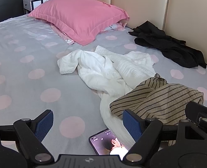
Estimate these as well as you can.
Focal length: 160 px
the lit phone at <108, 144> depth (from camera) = 14.5 in.
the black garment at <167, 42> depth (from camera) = 30.1 in.
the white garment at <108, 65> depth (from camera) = 23.9 in.
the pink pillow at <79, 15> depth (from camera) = 35.2 in.
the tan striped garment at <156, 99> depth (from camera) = 13.9 in.
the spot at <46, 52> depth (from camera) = 29.3 in.
